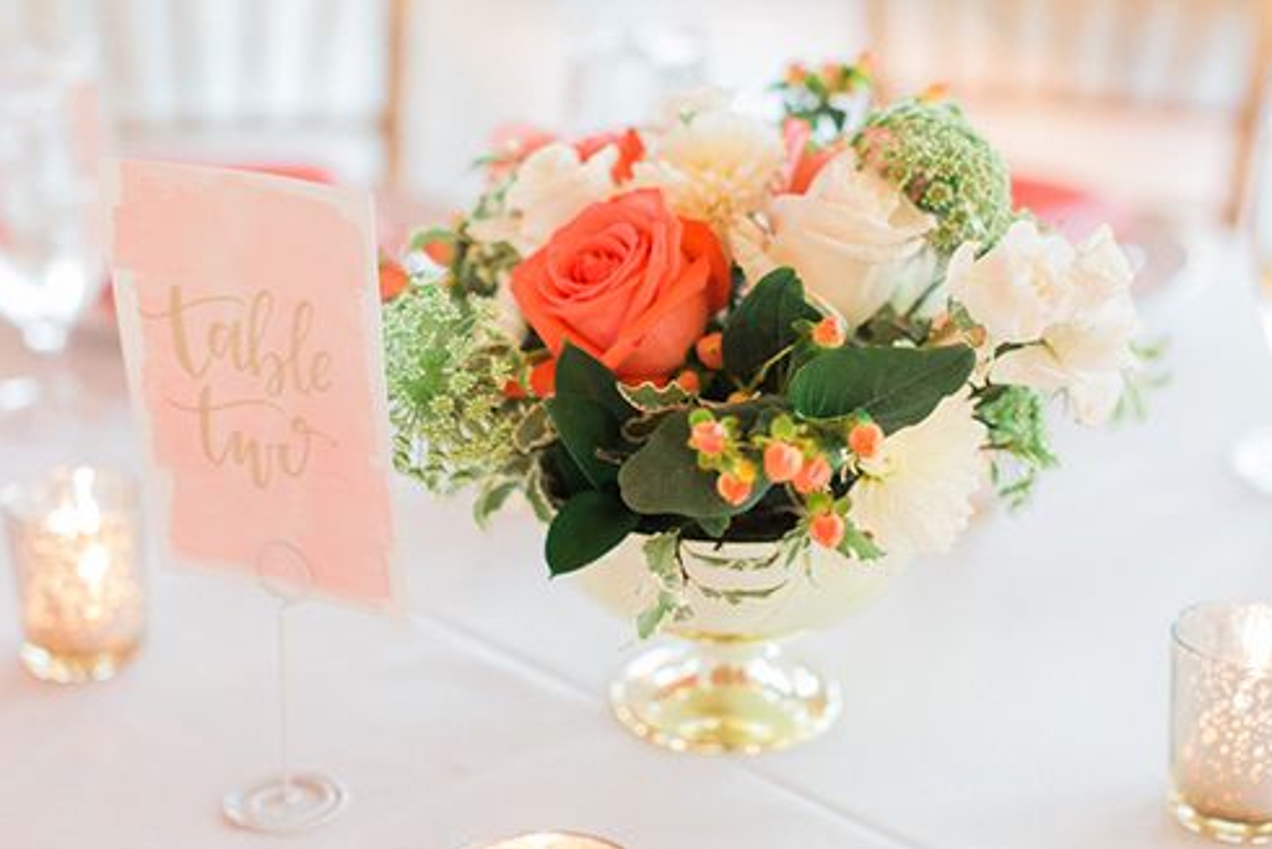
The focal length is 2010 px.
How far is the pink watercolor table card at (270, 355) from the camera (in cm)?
83.8
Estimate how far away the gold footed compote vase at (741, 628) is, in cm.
95.7
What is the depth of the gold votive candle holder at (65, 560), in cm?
101.6
